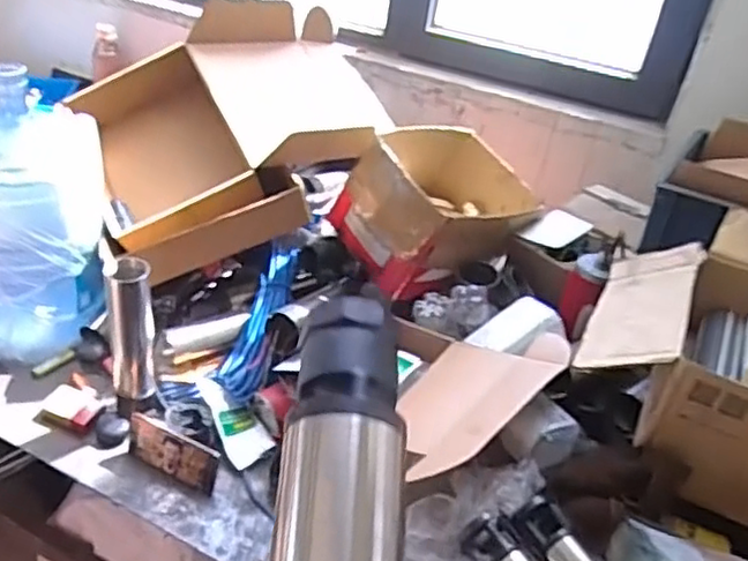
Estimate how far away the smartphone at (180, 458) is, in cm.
114.5
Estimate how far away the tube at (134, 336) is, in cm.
116.8
